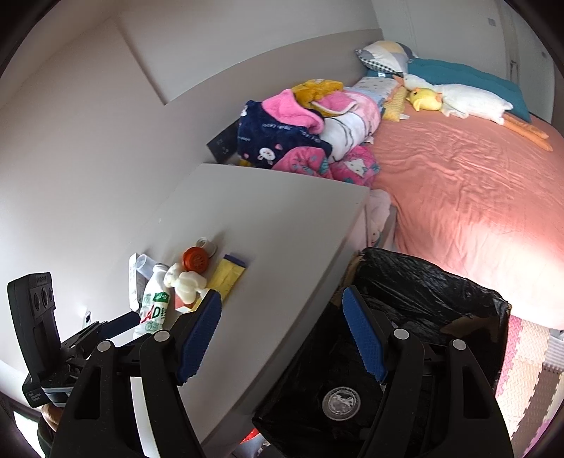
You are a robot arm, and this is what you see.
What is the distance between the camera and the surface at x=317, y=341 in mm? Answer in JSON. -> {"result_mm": 322}
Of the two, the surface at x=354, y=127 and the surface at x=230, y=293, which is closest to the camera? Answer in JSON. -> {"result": "surface at x=230, y=293"}
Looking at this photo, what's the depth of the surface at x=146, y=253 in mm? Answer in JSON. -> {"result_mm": 429}
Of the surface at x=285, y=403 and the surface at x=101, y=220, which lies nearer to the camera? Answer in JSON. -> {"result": "surface at x=285, y=403"}
